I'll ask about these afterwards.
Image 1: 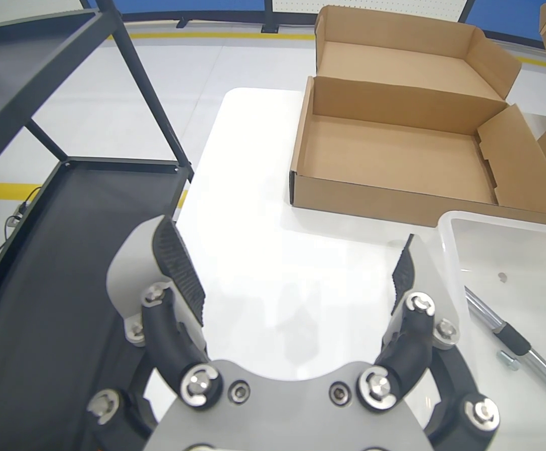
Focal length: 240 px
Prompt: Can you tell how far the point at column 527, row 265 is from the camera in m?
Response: 0.281 meters

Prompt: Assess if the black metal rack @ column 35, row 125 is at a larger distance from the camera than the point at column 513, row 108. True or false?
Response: True

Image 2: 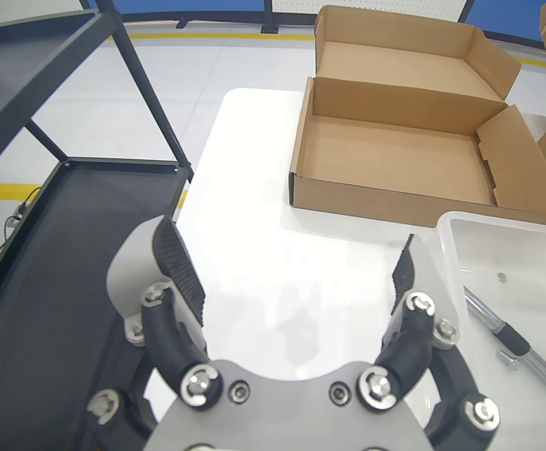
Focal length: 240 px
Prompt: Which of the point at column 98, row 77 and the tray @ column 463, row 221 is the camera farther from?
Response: The point at column 98, row 77

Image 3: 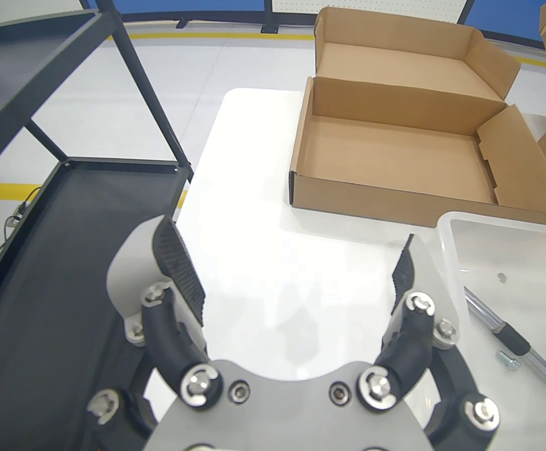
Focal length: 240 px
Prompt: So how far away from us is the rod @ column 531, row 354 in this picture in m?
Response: 0.228 meters

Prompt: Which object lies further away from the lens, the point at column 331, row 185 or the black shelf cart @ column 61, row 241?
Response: The black shelf cart @ column 61, row 241

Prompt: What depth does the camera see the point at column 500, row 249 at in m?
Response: 0.274 meters

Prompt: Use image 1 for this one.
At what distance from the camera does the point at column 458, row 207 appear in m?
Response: 0.267 meters

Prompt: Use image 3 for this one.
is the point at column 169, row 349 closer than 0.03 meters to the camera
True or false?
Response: False

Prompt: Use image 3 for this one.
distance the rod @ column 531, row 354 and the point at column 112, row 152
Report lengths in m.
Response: 1.694 meters

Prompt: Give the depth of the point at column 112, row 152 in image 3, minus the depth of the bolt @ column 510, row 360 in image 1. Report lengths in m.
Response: 1.097 meters

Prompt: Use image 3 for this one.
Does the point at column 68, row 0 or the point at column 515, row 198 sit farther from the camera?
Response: The point at column 68, row 0

